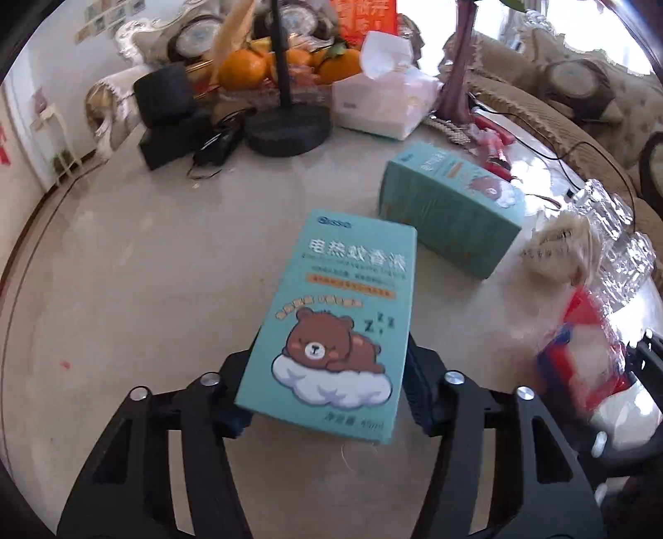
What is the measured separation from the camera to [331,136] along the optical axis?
252 mm

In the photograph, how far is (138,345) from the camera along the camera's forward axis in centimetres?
12.0

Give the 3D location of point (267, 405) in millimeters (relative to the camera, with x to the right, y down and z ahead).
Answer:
(-18, 39, 64)

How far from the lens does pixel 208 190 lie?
0.20m

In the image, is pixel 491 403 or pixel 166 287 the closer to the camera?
pixel 491 403

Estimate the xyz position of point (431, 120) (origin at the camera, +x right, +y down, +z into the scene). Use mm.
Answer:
(125, -186, 263)

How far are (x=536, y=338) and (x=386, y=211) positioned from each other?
13.0 centimetres

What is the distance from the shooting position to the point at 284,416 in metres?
0.06

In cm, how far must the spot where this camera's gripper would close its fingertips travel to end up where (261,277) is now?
5.5

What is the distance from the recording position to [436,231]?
5.67 inches

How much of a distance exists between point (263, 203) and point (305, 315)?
13.4cm

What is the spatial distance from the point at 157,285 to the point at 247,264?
7.0 centimetres

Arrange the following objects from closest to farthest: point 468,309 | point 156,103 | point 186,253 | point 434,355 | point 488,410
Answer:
point 488,410, point 434,355, point 468,309, point 186,253, point 156,103

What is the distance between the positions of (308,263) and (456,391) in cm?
6.7

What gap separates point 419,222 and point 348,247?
0.07 metres

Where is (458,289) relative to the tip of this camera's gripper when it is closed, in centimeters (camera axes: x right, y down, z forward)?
(7.7, -2.3, 0.9)

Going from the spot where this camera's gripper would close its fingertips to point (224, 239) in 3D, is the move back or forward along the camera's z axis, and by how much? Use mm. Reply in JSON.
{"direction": "forward", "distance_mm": 37}

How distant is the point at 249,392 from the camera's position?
66 millimetres

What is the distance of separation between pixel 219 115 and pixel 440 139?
0.29 m

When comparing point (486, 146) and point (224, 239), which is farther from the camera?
point (486, 146)

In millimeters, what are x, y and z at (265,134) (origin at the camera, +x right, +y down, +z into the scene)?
(-66, -134, 223)

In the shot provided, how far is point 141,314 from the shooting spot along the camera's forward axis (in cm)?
13.3

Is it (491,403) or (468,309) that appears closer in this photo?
(491,403)

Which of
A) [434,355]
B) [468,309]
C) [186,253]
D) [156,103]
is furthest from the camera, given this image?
[156,103]

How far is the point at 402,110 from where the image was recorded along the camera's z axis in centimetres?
20.2

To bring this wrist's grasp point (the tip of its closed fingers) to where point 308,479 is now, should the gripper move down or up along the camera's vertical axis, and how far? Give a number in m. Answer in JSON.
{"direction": "down", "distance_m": 0.058}

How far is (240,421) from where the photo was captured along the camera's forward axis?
6.5cm
